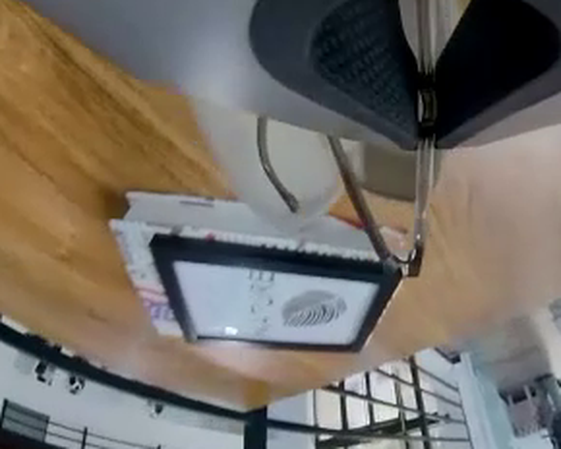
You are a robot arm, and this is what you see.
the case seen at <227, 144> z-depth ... 228 mm
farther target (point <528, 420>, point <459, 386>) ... point <528, 420>
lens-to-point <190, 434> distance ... 4053 mm
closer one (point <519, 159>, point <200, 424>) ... point <519, 159>
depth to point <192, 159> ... 245 mm
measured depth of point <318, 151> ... 219 mm
